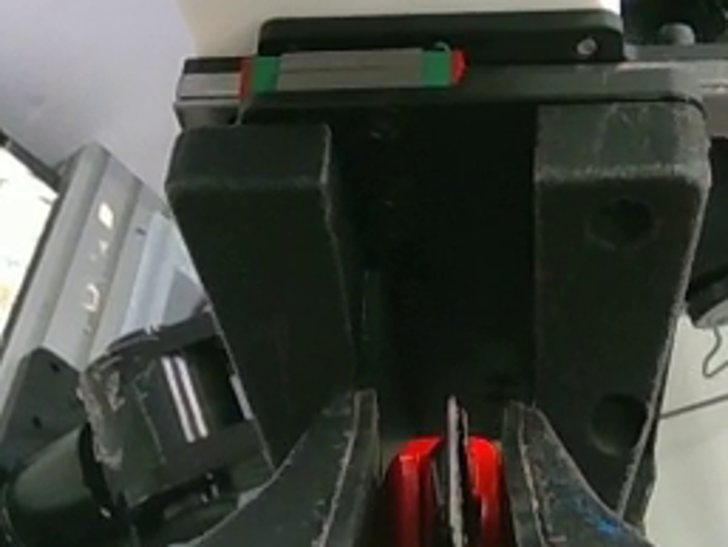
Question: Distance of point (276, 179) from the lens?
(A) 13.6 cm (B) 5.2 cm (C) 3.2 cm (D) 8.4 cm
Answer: (A) 13.6 cm

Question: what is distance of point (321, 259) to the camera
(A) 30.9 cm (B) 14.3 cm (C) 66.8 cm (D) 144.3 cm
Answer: (B) 14.3 cm

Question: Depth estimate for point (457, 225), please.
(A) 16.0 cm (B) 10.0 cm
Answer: (A) 16.0 cm

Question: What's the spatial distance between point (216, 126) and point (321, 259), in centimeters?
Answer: 2.1 cm

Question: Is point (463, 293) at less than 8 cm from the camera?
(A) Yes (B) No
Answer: (B) No

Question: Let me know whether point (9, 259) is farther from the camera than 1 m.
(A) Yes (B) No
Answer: (B) No

